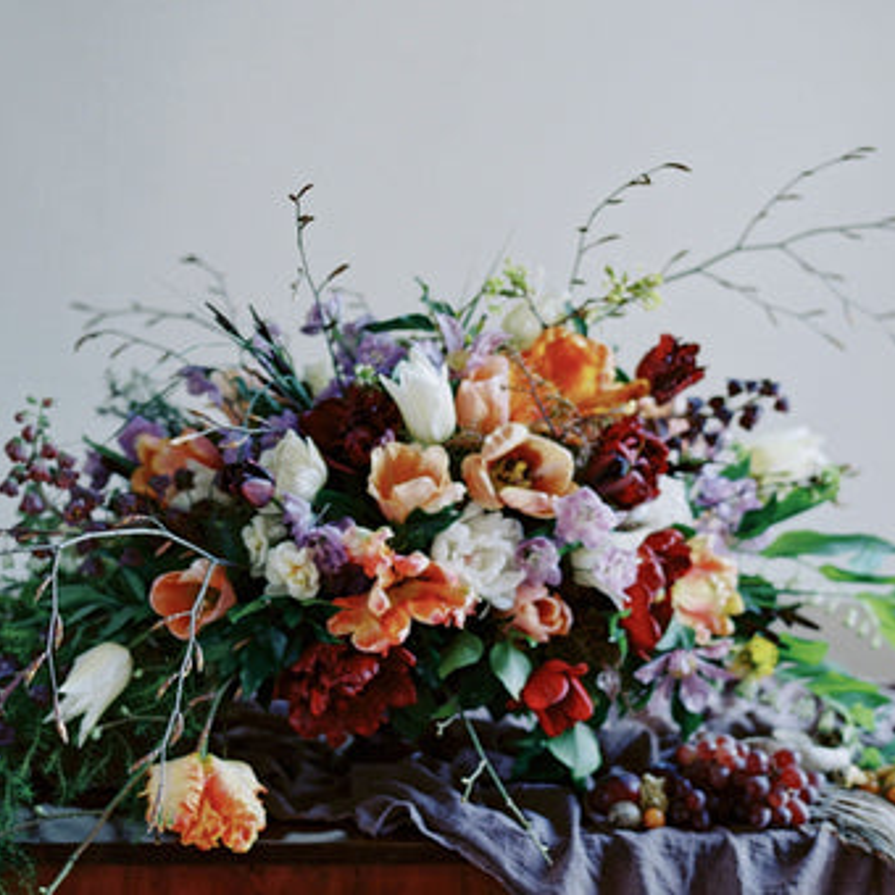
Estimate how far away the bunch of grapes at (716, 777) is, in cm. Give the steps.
Edges: (586, 794), (819, 793)
Real size ≈ 18.8 cm
Size in pixels = sqrt((819 - 586)^2 + (794 - 793)^2) = 233 px
Focal length ≈ 1370 px
Depth = focal length * real size / size in pixels = 1370 * 18.8 / 233 = 110.5 cm
